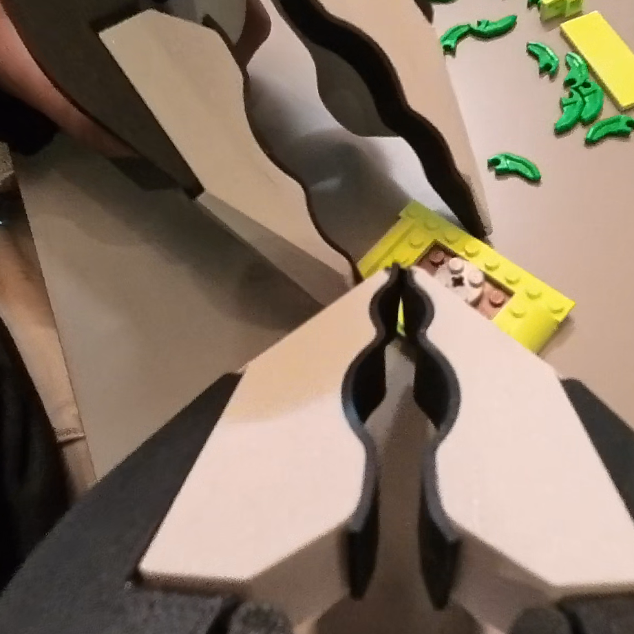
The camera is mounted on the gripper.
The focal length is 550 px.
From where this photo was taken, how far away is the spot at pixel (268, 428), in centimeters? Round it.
Around 9 centimeters.

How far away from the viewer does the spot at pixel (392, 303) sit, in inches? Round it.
Around 5 inches.

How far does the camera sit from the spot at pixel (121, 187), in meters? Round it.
Around 0.23 meters.

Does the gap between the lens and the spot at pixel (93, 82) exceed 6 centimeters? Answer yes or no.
Yes

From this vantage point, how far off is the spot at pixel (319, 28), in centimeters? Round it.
That's 15 centimeters.

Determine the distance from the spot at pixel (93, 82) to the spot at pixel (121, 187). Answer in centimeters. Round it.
Roughly 10 centimeters in a straight line.

